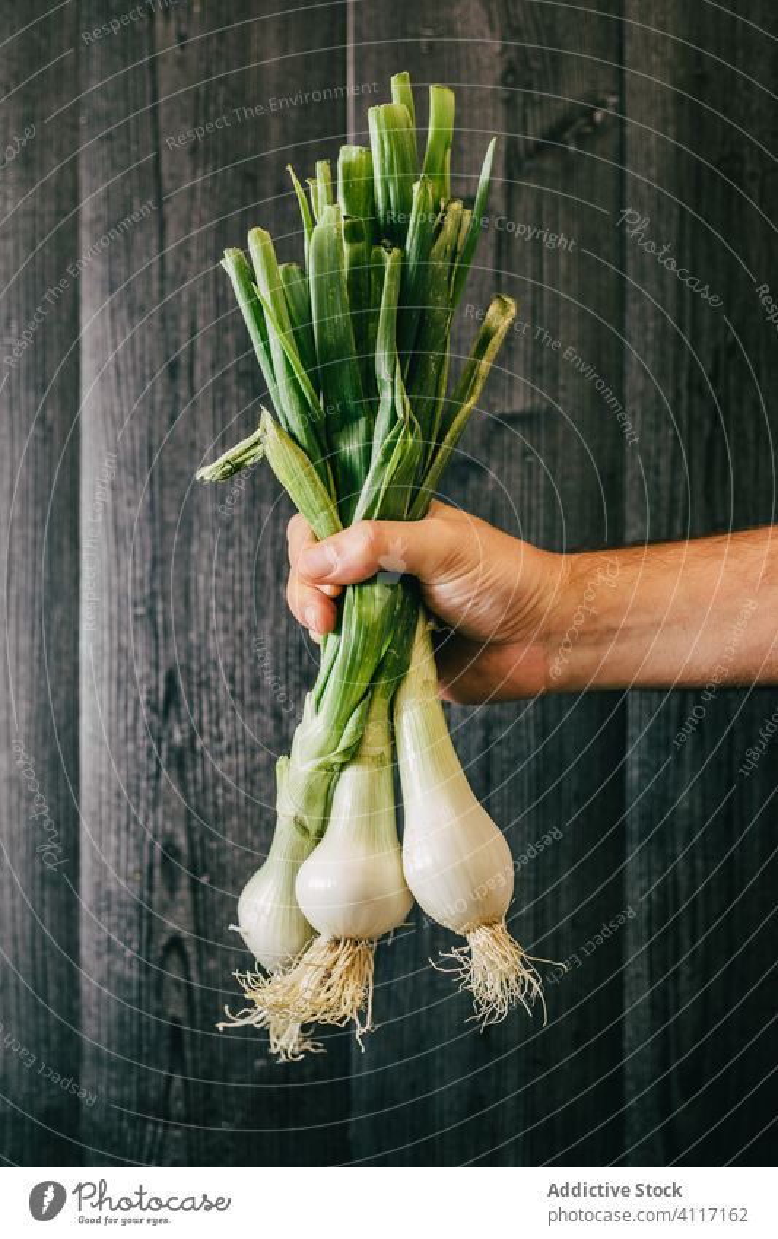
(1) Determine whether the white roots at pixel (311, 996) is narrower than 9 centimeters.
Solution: Yep.
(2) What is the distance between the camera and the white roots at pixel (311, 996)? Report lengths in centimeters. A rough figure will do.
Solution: 64 centimeters.
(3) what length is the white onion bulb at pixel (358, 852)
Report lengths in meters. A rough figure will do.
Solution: 0.08 meters.
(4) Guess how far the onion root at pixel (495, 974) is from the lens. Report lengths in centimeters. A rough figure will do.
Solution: 65 centimeters.
